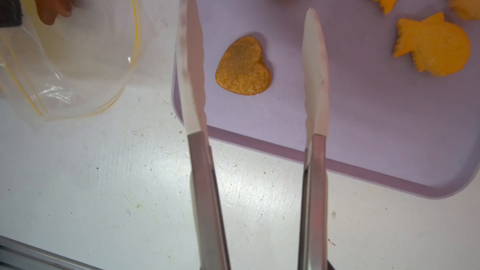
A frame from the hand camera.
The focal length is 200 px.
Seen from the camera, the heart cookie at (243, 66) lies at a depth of 0.193 m.
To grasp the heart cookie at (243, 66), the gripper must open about 0.051 m.
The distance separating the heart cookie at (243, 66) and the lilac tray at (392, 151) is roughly 0.175 m.
